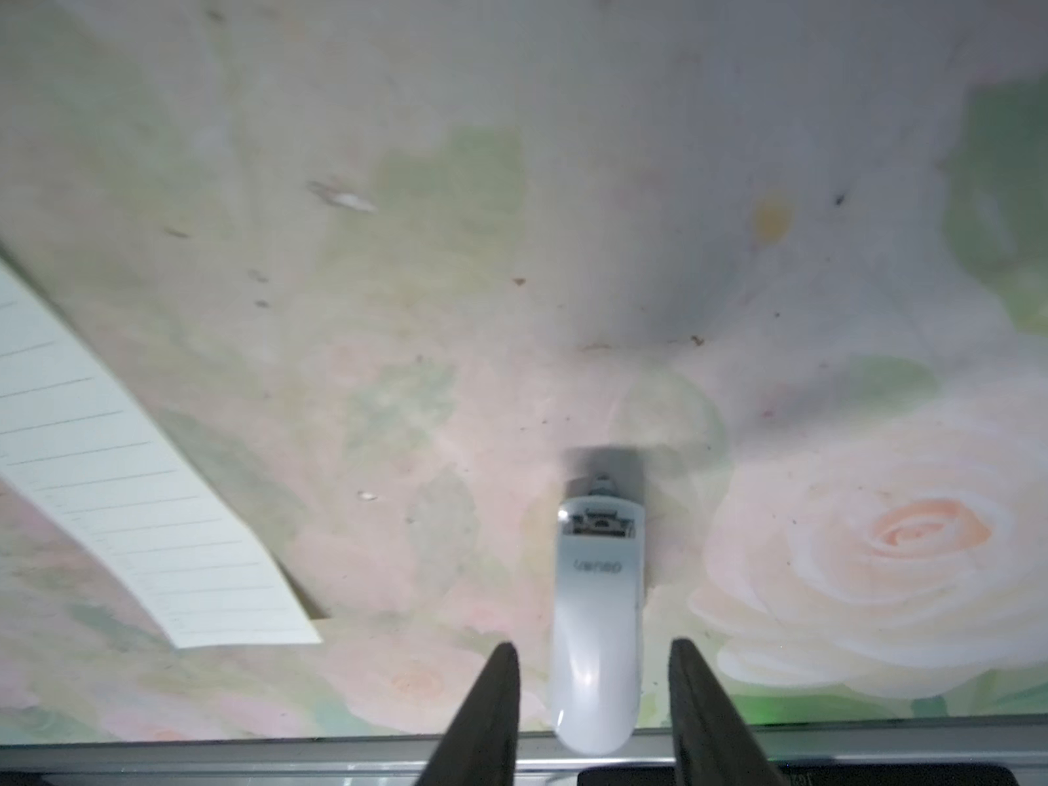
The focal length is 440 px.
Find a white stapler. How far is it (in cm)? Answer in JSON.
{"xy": [598, 607], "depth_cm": 10.3}
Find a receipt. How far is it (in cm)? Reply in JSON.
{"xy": [104, 463], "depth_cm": 13.3}
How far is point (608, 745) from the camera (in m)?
0.108
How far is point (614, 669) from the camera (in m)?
0.104
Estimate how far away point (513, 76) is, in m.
0.074
